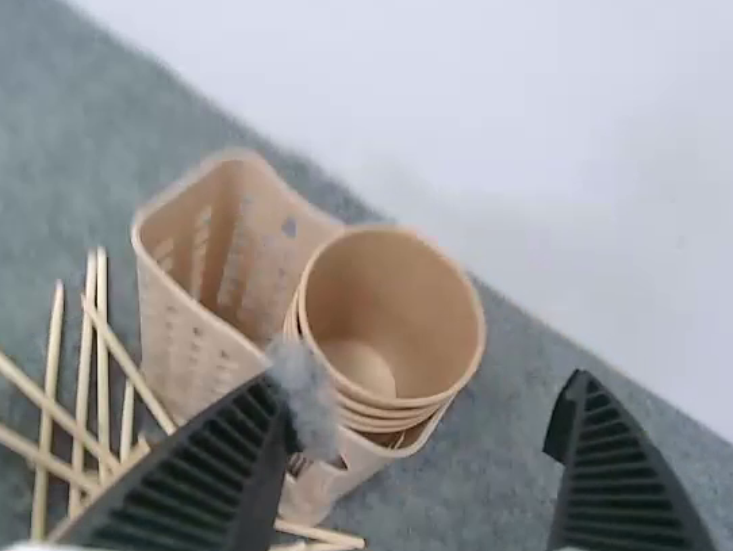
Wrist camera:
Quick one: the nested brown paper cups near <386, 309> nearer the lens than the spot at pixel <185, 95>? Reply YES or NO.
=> YES
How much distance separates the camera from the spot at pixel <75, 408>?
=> The camera is 35.3cm from the spot at pixel <75, 408>.
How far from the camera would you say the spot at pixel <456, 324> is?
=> It's 26.3cm away.
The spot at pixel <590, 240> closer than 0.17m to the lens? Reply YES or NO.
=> NO
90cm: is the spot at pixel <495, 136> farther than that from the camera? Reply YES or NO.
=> NO
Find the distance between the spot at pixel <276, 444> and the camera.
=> The depth is 11.1cm.
